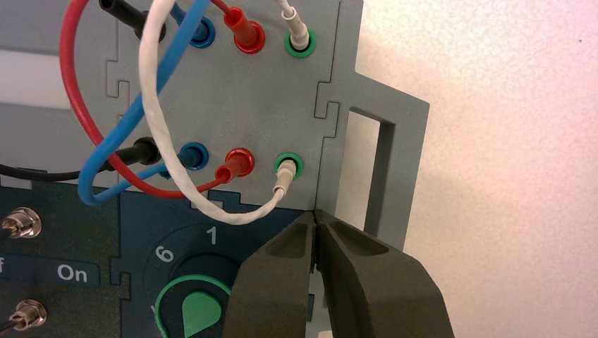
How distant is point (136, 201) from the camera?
0.150 metres

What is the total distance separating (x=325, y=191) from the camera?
14.4cm

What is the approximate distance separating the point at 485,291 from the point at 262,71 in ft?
0.596

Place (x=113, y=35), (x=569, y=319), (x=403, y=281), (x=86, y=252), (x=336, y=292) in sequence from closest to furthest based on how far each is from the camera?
(x=403, y=281) < (x=336, y=292) < (x=113, y=35) < (x=86, y=252) < (x=569, y=319)

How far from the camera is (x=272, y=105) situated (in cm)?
13.7

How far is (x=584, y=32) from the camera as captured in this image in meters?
0.152

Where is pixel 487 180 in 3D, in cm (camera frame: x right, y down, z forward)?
(10.9, 0.6, 16.8)

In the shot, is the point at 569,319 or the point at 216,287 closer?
the point at 216,287

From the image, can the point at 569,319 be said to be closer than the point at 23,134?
No

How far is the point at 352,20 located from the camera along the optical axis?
128 mm

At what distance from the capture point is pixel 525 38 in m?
0.154

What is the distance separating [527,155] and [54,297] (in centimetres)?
27.3

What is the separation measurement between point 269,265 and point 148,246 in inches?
4.00

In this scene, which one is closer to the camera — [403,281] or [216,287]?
[403,281]

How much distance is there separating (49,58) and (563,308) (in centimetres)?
31.1

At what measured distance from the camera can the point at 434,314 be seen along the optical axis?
70 mm

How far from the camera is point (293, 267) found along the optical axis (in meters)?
0.081

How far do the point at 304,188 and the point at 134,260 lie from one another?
0.098 metres

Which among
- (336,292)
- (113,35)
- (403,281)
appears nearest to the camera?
(403,281)

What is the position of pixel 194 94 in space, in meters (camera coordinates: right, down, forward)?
(-0.046, -0.035, 0.138)

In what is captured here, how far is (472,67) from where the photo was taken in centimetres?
15.8

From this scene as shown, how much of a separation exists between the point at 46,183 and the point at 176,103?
0.081 meters

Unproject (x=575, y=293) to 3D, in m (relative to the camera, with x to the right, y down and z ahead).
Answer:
(0.168, 0.074, 0.178)
